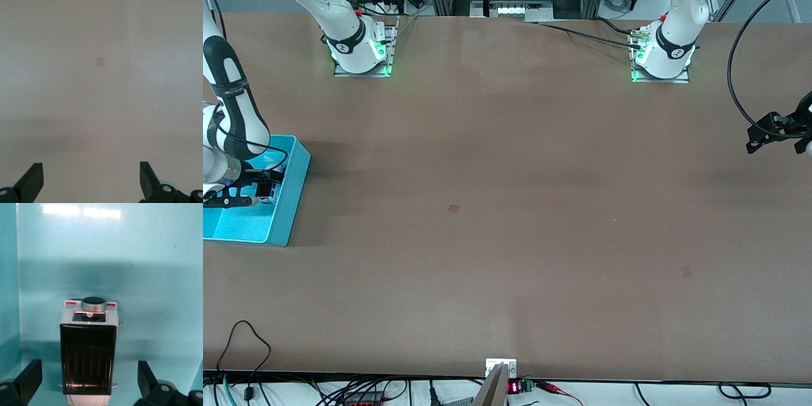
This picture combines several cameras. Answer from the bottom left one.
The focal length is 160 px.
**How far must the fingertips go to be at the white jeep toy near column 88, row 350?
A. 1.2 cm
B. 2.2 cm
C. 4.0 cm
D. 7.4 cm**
C

